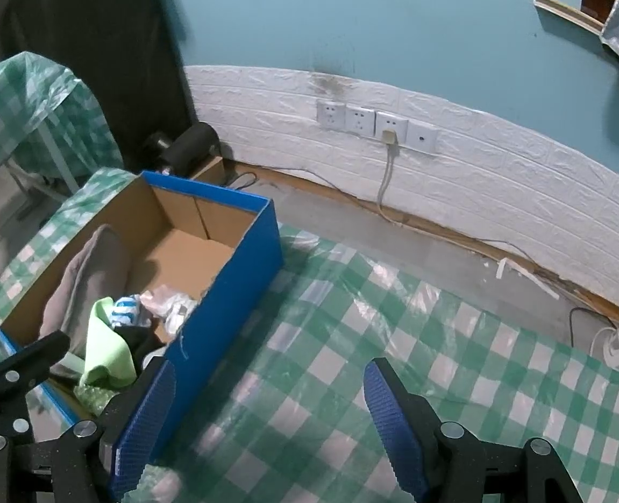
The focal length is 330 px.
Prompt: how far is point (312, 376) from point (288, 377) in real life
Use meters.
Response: 0.026 m

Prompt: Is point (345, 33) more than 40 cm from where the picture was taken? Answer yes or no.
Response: yes

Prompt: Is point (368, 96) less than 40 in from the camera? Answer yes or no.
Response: yes

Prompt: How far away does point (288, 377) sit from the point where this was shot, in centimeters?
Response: 32.5 cm

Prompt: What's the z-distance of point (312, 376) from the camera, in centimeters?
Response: 33.0 cm

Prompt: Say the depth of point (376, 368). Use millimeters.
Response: 106 mm

